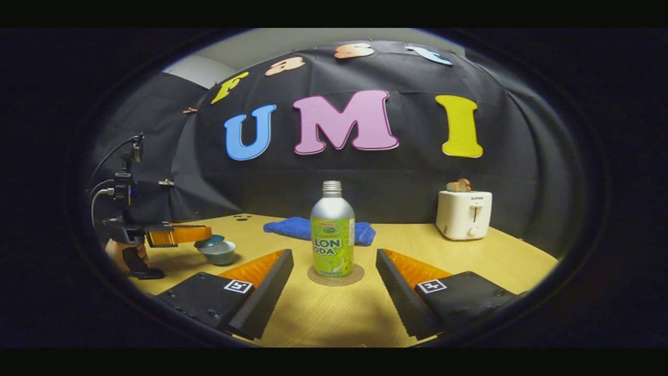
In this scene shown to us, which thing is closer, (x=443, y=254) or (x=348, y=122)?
(x=443, y=254)

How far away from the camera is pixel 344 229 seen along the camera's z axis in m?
0.219

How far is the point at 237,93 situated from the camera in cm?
57.6

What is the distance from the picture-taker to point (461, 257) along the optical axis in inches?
9.26

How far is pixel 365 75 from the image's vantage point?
0.441 metres

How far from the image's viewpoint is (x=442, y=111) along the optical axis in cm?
39.4

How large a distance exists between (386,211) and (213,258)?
511mm

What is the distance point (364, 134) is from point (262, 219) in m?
0.538

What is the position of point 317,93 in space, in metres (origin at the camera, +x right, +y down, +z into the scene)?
(-0.064, -0.403, 0.499)

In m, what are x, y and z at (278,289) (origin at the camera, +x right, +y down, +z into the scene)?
(-0.043, 0.084, 0.101)

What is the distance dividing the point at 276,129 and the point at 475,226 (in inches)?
28.64

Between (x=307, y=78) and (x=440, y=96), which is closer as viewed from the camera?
(x=440, y=96)

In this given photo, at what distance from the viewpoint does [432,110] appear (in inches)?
15.99

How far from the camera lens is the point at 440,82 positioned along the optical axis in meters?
0.365

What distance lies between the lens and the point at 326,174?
1.842 ft

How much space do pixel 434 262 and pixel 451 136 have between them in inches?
16.88
